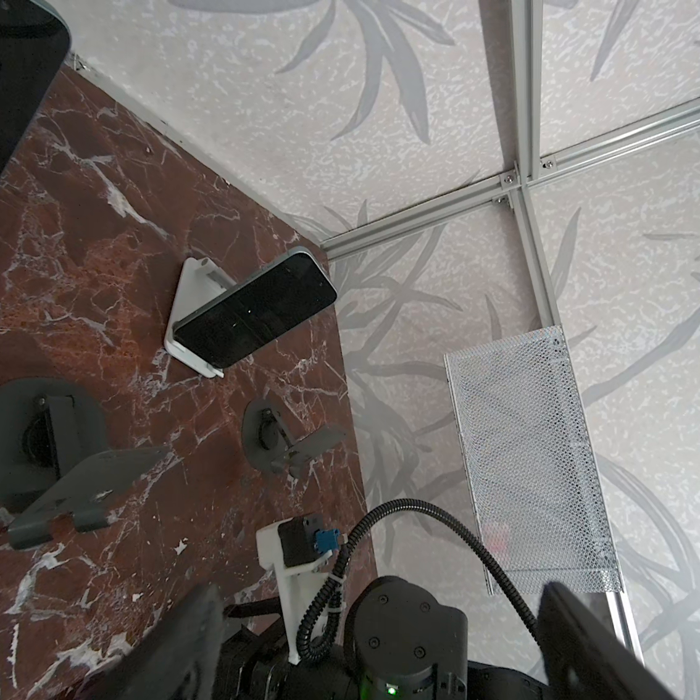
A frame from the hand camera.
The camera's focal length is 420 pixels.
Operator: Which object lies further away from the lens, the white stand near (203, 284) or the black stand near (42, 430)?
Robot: the white stand
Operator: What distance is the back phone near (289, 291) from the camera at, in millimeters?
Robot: 384 millimeters
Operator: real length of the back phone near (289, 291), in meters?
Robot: 0.145 meters
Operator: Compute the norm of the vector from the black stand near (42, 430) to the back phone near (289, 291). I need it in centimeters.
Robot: 20.7 centimeters
